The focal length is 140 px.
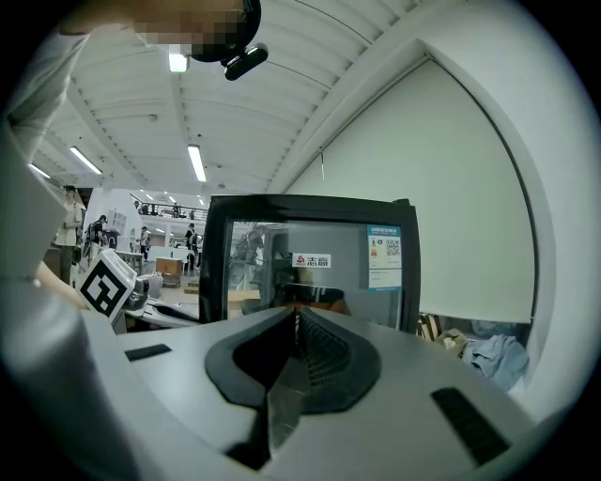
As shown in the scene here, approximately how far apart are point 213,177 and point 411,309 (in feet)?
13.526

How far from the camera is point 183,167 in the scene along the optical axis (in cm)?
258.1

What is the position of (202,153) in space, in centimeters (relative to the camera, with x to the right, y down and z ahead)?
(-196.4, -168.7, 225.8)

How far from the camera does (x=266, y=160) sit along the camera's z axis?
8.774 feet

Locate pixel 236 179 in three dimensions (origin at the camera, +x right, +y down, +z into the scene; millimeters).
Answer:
(-1667, -1501, 3341)

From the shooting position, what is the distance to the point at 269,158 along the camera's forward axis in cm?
261.4

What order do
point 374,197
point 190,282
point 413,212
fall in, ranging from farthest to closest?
point 190,282
point 374,197
point 413,212

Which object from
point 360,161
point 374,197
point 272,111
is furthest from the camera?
point 272,111

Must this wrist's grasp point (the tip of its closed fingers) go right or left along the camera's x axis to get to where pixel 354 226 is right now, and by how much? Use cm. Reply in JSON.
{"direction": "right", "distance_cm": 10.3}

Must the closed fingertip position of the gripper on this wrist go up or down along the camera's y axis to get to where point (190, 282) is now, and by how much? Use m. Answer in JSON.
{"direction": "down", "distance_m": 1.122}

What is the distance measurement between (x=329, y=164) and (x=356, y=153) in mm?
501

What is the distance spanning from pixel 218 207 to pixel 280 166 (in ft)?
9.942

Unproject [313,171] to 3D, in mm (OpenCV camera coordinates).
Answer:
(200, -1062, 2139)

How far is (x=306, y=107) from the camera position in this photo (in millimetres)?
1526

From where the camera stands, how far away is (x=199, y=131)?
1.725 m

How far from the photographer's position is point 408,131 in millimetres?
782

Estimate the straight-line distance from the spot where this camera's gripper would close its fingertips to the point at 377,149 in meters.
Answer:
1.447

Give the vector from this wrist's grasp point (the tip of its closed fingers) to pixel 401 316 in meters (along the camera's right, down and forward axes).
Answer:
(0.187, 0.087, 0.097)

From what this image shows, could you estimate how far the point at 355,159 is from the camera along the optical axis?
1317 millimetres

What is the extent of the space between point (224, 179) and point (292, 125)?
236.3 cm

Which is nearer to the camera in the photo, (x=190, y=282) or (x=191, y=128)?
(x=191, y=128)

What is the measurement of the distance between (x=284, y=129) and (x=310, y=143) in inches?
20.46

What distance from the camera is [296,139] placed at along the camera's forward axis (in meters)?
2.125

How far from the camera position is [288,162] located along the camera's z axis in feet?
8.108

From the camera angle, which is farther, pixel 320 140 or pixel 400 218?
pixel 320 140

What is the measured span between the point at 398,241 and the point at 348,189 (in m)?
1.317
